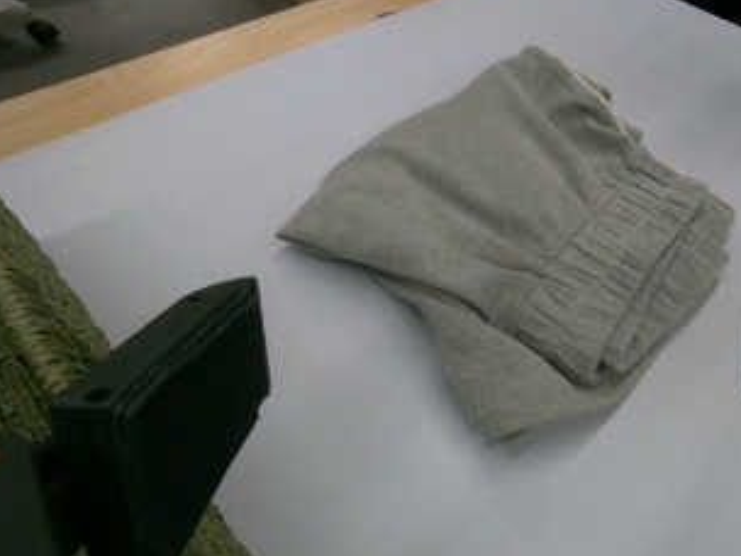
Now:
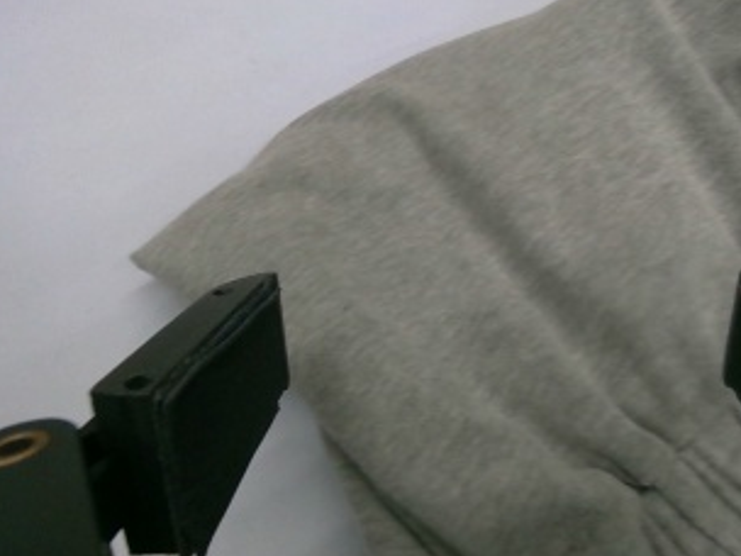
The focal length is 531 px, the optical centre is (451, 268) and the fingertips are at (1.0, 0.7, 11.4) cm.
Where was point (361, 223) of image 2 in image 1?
[388, 204]
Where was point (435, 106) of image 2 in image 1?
[410, 148]
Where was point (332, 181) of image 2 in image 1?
[368, 187]
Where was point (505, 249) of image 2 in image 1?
[460, 205]
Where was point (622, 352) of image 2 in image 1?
[522, 231]
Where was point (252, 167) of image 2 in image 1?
[325, 185]
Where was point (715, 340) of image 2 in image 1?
[560, 219]
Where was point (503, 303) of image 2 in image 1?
[464, 226]
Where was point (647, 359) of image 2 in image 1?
[531, 231]
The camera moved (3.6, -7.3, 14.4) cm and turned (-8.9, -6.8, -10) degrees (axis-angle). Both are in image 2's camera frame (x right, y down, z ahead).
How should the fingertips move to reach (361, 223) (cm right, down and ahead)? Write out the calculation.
Match in image 1: (388, 204)
Lens distortion: small
Without the rotation = (388, 204) rotated by (8.9, 6.8, 10) degrees = (470, 114)
Shift in x = 470 - 361 = 109 px
Pixels from centre = 470 - 451 = 19 px
Depth = (focal length · move right - pixels from centre · move ahead) / shift = (531 · 3.6 - 19 · 14.4) / 109 = (1911.6 - 273.6) / 109 = 1638 / 109 = 15.0 cm
Right of the camera = (x - centre x) · depth / focal length = (361 - 451) · 15.0 / 531 = -2.5 cm
Down from the camera = (y - centre y) · depth / focal length = (223 - 268) · 15.0 / 531 = -1.3 cm
Offset = (right, down, depth) - fingertips = (-2.5, -1.3, 15.0) - (1.0, 0.7, 11.4) = (-3.5, -2.0, 3.6) cm
Between the fingers? no
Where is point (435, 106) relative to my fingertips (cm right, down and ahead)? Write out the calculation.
Match in image 1: (410, 148)
Lens distortion: small
Without the rotation = (410, 148) rotated by (8.9, 6.8, 10) degrees = (502, 58)
Shift in x = 502 - 435 = 67 px
Pixels from centre = 502 - 451 = 51 px
Depth = (focal length · move right - pixels from centre · move ahead) / shift = (531 · 3.6 - 51 · 14.4) / 67 = (1911.6 - 734.4) / 67 = 1177.2 / 67 = 17.6 cm
Right of the camera = (x - centre x) · depth / focal length = (435 - 451) · 17.6 / 531 = -0.5 cm
Down from the camera = (y - centre y) · depth / focal length = (106 - 268) · 17.6 / 531 = -5.4 cm
Offset = (right, down, depth) - fingertips = (-0.5, -5.4, 17.6) - (1.0, 0.7, 11.4) = (-1.5, -6.1, 6.2) cm
Between the fingers? no
